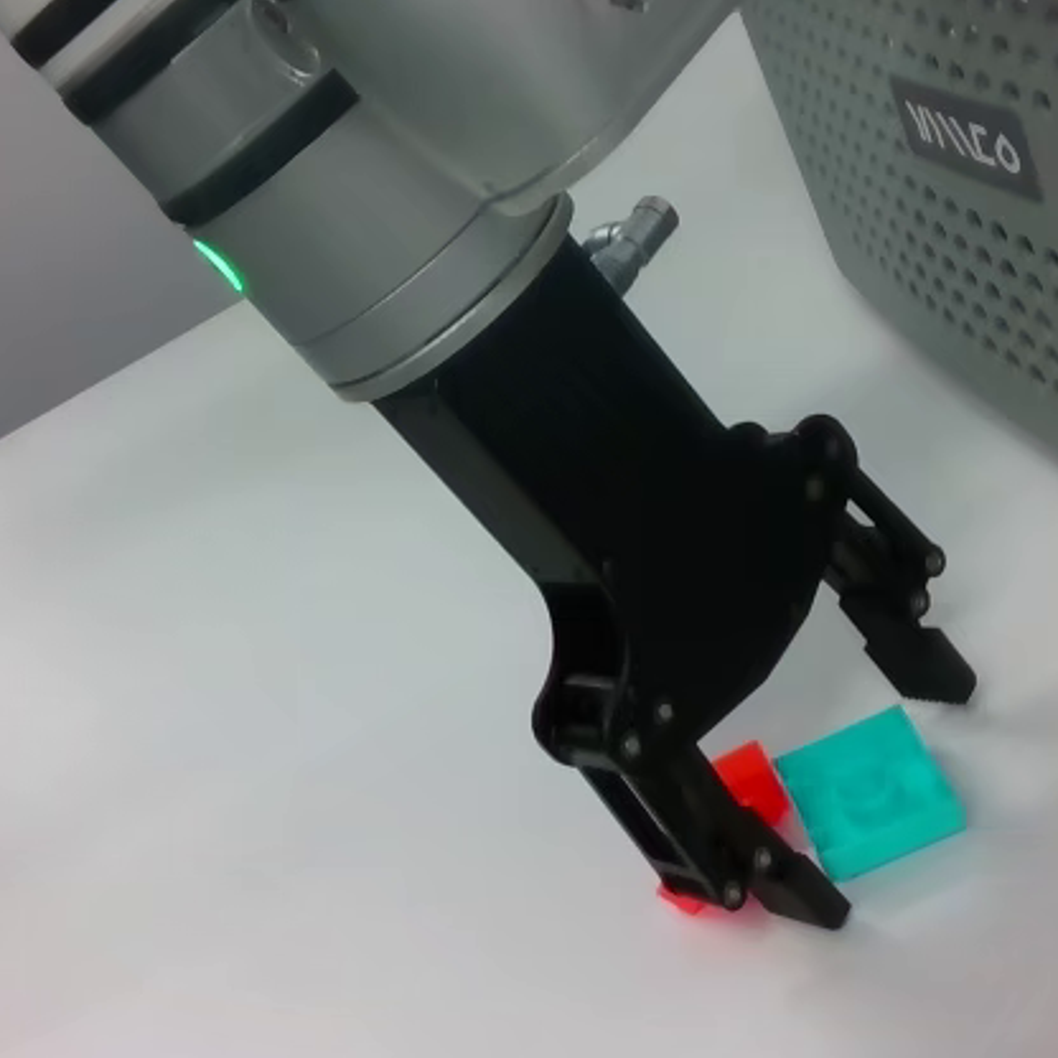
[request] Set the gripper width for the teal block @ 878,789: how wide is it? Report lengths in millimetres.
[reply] Approximately 32 mm
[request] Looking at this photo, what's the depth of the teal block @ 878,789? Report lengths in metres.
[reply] Approximately 0.337 m
